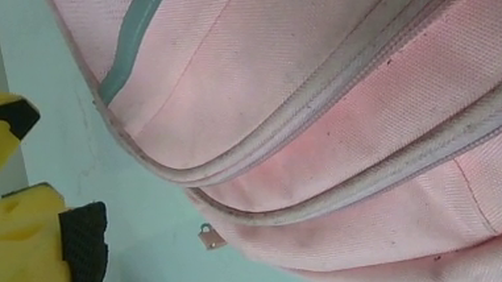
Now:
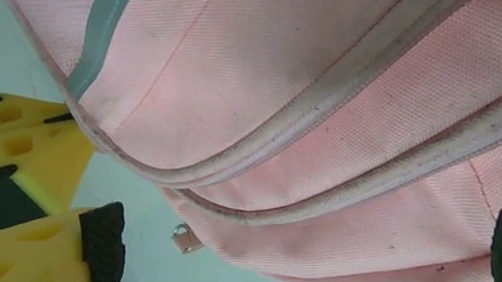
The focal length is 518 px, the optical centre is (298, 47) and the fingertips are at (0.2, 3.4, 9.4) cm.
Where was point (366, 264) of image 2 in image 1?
[372, 257]
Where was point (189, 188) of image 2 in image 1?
[200, 188]
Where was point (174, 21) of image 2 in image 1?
[193, 30]
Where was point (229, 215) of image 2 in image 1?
[240, 216]
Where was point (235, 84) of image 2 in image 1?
[242, 87]
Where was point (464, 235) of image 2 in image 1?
[456, 228]
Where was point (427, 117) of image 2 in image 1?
[414, 120]
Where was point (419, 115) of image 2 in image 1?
[407, 118]
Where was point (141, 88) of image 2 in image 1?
[163, 93]
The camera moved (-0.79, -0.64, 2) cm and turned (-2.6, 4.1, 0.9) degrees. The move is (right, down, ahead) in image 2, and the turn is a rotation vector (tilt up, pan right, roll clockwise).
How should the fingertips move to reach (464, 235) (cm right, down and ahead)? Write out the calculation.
In image 1: (456, 228)
Lens distortion: small
With the camera's turn undone = (456, 228) rotated by (2.6, -4.1, -0.9) degrees = (417, 197)
Parallax in x = 417 − 464 = -47 px
Pixels from centre = 417 − 298 = 119 px
Depth = (focal length × move right − pixels from centre × move ahead) ÷ parallax = (518 × (-0.79) − 119 × 2) ÷ (-47) = (-409.22 − 238) ÷ (-47) = -647.22 ÷ (-47) = 13.8 cm
Right of the camera = (x − centre x) × depth ÷ focal length = (464 − 298) × 13.8 ÷ 518 = 4.4 cm
Down from the camera = (y − centre y) × depth ÷ focal length = (235 − 47) × 13.8 ÷ 518 = 5.0 cm
Offset = (right, down, depth) − fingertips = (4.4, 5.0, 13.8) − (0.2, 3.4, 9.4) = (4.2, 1.6, 4.4) cm
Would closing now pinch that exact spot? no
